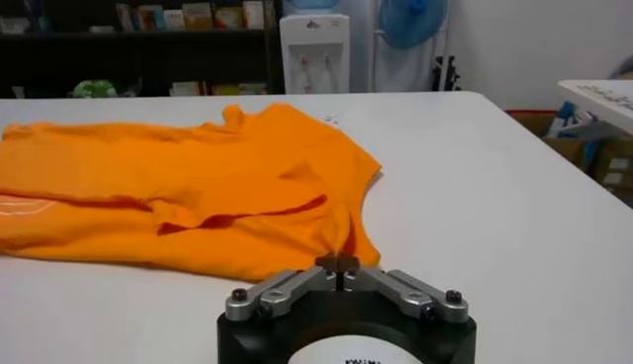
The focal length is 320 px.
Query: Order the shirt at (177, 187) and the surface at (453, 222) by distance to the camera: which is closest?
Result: the surface at (453, 222)
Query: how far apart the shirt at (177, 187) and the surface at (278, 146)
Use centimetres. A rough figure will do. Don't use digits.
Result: fourteen centimetres
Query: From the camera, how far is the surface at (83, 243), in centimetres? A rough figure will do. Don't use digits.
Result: twenty-seven centimetres
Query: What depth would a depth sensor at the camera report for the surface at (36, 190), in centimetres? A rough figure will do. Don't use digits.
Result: thirty-five centimetres
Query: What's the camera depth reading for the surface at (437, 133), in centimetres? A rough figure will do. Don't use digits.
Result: forty-five centimetres
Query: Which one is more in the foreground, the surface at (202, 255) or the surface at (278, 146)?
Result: the surface at (202, 255)
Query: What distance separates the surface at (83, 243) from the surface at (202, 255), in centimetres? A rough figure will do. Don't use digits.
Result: eleven centimetres
